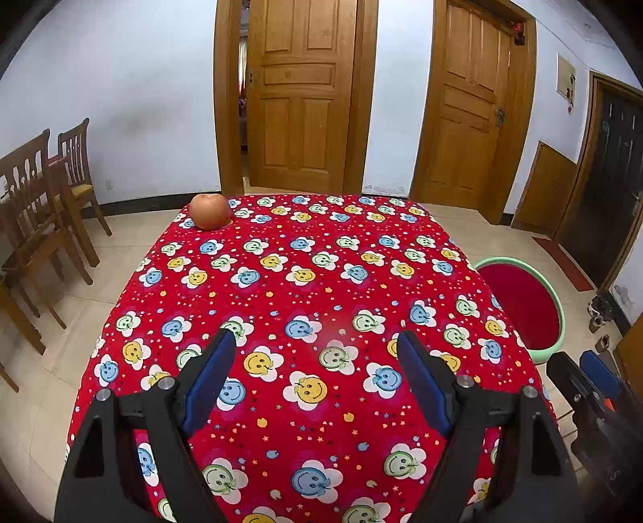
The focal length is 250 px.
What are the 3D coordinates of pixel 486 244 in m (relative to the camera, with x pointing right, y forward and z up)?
(1.219, 1.492, 0.156)

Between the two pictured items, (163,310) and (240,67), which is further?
(240,67)

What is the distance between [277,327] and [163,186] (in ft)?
5.93

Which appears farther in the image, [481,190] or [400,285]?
[481,190]

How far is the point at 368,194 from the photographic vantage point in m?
1.64

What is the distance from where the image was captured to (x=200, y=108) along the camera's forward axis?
3.911 feet

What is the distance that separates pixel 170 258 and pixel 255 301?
0.561 ft

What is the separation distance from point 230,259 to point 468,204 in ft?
7.36

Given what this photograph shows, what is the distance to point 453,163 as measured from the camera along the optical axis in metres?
1.68

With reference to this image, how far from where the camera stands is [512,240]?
5.216ft

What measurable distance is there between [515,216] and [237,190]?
2407 millimetres

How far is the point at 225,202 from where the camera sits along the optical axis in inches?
16.00

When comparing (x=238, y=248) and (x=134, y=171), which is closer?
(x=238, y=248)

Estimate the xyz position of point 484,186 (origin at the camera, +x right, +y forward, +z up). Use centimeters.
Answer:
(150.8, 178.7, 72.6)

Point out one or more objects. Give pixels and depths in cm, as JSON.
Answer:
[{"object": "tablecloth", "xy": [321, 282], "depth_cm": 31.4}]

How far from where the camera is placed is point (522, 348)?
226mm

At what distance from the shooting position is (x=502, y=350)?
22.9cm

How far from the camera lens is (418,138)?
1.37 meters
